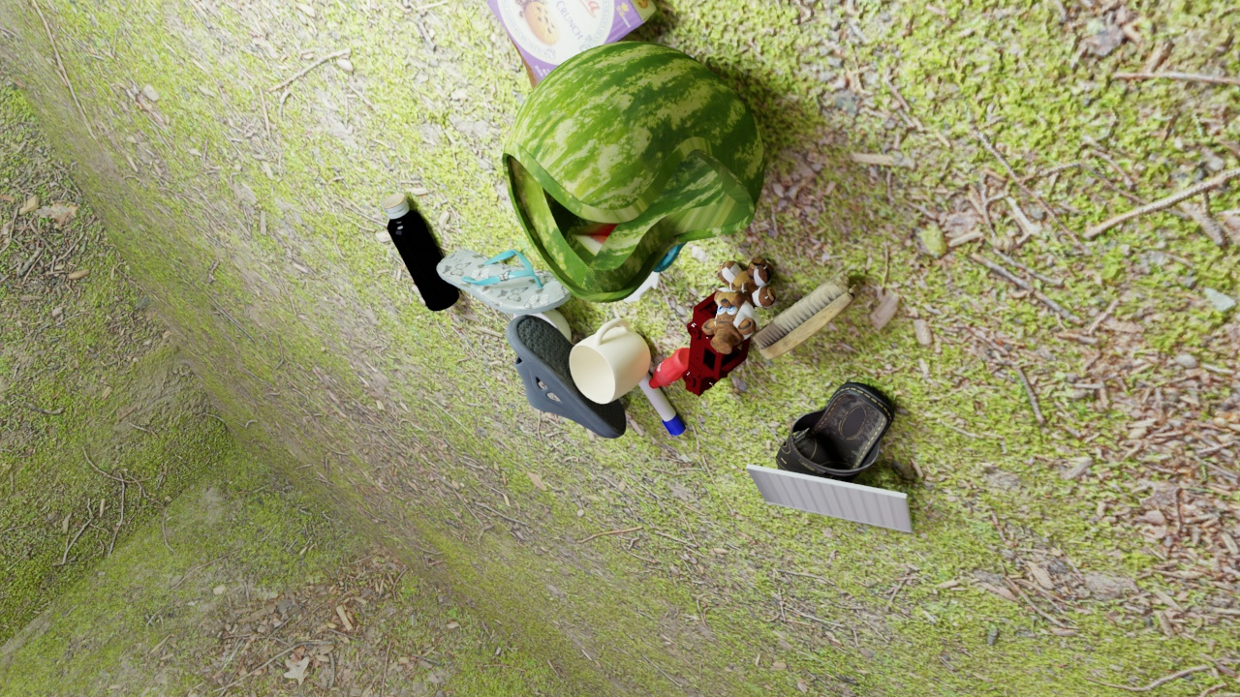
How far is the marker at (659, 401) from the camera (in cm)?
139.4
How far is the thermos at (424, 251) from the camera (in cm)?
150.5
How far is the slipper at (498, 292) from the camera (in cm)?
137.2
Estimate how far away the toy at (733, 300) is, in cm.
106.9
